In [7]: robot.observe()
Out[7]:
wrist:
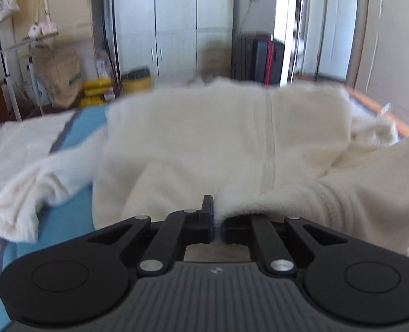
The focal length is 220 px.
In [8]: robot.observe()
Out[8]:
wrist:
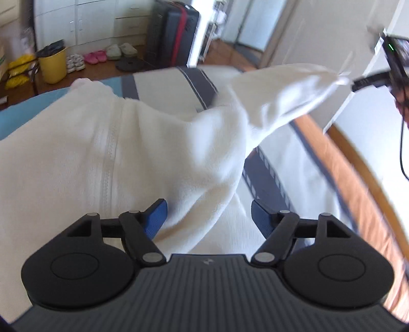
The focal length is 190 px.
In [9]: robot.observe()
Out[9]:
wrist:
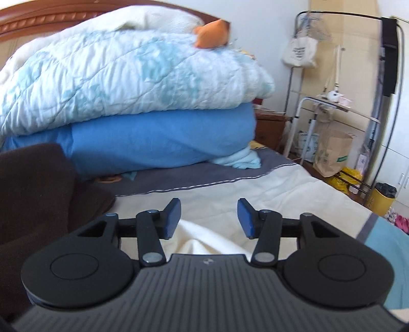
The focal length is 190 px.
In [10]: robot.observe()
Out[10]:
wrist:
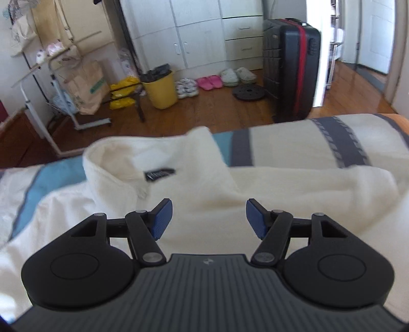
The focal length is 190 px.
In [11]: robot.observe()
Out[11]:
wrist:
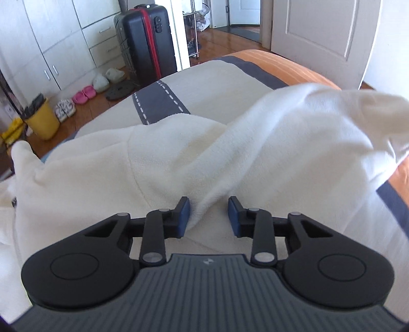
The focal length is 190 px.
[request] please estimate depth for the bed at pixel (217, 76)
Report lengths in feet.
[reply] 0.9
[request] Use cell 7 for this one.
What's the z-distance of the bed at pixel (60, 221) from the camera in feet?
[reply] 0.9
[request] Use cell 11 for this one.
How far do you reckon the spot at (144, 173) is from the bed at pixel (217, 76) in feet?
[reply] 0.7
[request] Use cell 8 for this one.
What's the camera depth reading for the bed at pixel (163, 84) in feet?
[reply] 1.3
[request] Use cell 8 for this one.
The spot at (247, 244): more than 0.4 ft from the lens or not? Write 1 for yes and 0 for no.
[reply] 1
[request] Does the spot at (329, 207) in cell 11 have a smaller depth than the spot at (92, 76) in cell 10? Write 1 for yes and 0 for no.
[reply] 1
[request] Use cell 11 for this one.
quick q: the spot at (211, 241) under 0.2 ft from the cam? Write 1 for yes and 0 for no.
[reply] 0
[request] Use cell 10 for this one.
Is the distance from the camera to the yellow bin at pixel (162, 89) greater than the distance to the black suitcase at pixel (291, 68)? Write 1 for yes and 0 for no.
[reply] 1
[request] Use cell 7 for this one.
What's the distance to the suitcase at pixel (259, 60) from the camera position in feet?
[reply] 3.7
